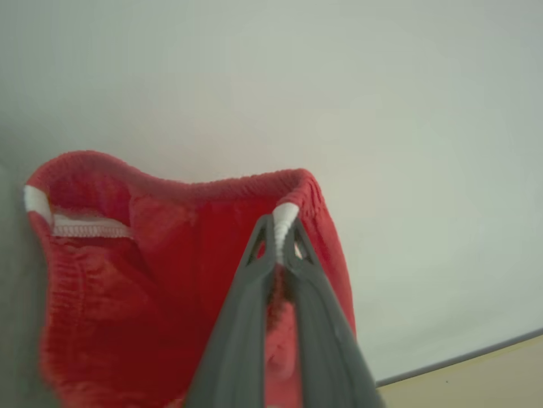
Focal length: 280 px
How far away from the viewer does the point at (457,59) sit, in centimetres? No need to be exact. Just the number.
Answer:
28
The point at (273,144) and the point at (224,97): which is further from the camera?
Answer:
point at (273,144)
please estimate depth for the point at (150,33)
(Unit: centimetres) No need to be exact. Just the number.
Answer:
22
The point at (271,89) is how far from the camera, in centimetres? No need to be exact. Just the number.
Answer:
27
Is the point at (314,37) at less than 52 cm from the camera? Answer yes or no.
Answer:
Yes
